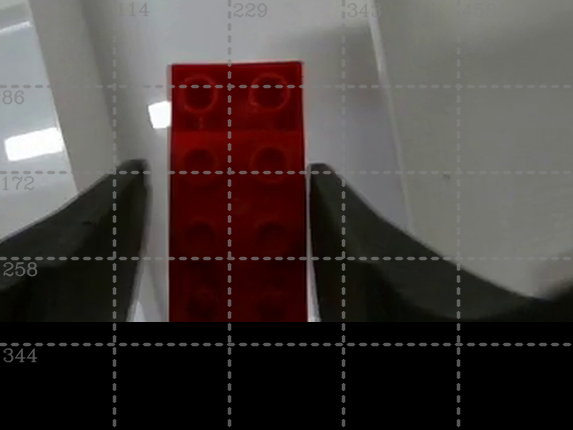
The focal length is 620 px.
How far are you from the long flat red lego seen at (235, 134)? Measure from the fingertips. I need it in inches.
0.8

